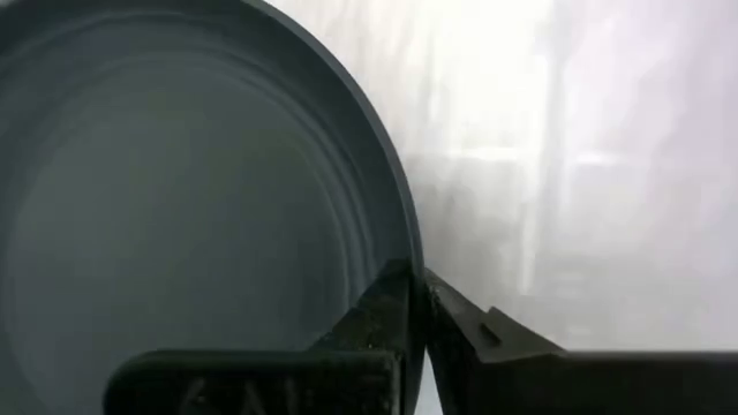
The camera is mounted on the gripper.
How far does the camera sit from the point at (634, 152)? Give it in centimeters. roughly 12.5 centimeters
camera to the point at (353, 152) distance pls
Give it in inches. roughly 4.7 inches
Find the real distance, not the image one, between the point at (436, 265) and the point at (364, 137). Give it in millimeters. roughly 52 millimeters
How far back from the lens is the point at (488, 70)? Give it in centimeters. roughly 13.2 centimeters
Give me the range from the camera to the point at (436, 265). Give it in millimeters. roughly 134 millimeters
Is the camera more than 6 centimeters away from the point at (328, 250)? yes
